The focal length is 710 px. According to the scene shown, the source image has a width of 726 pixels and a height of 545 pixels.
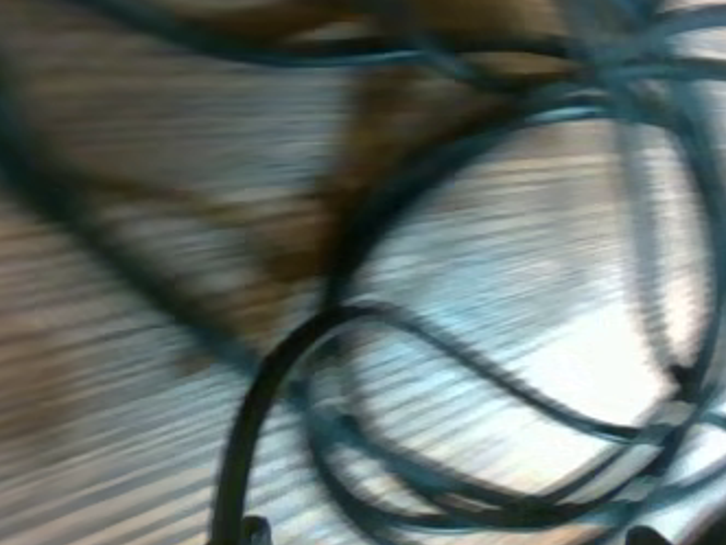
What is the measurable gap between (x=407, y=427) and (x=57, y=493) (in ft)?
0.238

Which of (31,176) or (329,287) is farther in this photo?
(329,287)

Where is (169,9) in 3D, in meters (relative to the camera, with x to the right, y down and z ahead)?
(-0.022, -0.030, 0.087)

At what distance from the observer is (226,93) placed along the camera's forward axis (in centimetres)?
9.6

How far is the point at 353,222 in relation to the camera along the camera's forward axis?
0.390ft

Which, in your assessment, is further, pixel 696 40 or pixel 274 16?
pixel 696 40

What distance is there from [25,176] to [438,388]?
0.096 metres

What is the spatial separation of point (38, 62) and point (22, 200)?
0.015m

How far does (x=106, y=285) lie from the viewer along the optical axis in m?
0.097

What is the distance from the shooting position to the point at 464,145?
0.128 meters

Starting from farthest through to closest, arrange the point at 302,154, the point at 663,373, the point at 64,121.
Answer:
1. the point at 663,373
2. the point at 302,154
3. the point at 64,121

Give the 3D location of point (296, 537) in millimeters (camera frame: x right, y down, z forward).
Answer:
(-13, 54, 146)

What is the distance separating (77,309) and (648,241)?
0.153 m

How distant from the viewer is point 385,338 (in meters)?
0.137

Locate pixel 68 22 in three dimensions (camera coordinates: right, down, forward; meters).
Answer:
(-0.031, -0.026, 0.081)

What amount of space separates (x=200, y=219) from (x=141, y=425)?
0.033 m

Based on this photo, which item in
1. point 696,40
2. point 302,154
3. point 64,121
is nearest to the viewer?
point 64,121

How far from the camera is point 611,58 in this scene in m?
0.145

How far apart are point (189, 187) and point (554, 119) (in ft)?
0.256

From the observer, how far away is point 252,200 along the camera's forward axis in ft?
0.344

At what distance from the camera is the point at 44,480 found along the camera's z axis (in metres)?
0.103

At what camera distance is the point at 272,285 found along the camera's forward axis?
11.4 centimetres

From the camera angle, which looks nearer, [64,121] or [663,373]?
[64,121]
